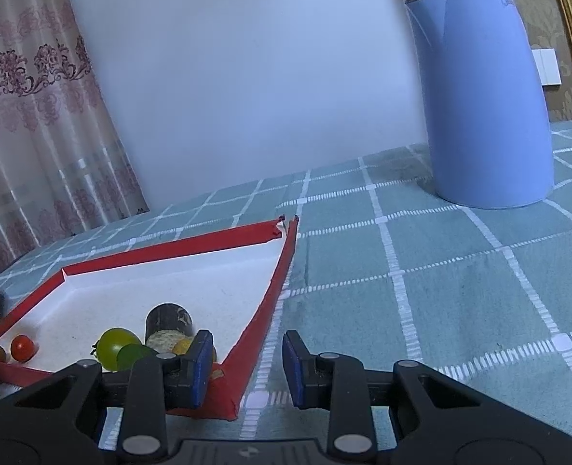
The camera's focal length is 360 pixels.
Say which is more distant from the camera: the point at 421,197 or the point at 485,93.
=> the point at 421,197
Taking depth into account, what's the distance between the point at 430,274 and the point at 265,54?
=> approx. 94 centimeters
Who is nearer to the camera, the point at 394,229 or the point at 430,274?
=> the point at 430,274
